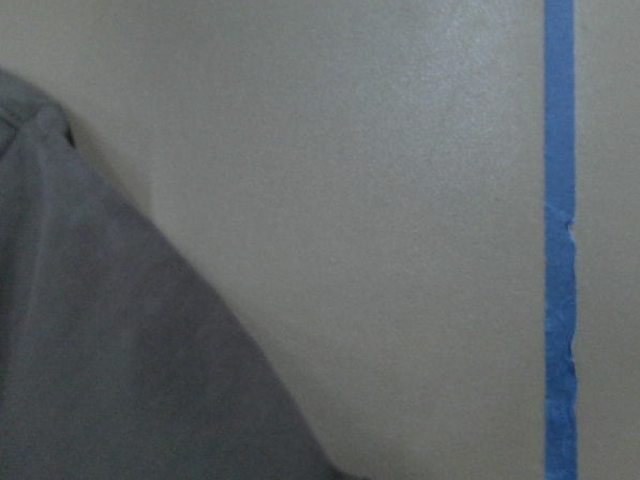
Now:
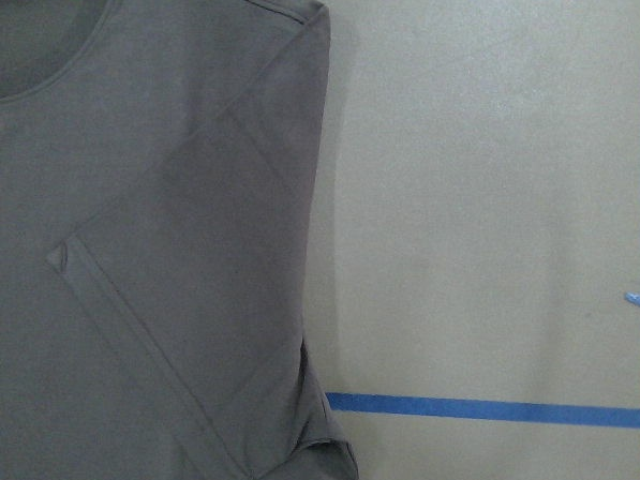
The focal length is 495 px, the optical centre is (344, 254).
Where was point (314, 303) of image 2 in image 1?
out of view
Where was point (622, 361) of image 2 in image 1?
out of view
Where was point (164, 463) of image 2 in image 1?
out of view
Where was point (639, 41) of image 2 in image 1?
[526, 162]
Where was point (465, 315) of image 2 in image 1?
out of view
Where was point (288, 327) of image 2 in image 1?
out of view
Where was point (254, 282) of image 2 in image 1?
out of view
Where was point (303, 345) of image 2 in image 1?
out of view
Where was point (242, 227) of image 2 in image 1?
out of view
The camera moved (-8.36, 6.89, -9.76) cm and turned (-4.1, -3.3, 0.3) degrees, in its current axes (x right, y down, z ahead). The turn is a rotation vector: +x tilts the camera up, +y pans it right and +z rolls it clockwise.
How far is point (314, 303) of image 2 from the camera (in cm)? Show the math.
Same point in image 1: out of view, so can't triangulate
Estimated depth ≈ 27.5 cm
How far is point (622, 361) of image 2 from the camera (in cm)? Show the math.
Same point in image 1: out of view, so can't triangulate
Estimated depth ≈ 25.6 cm
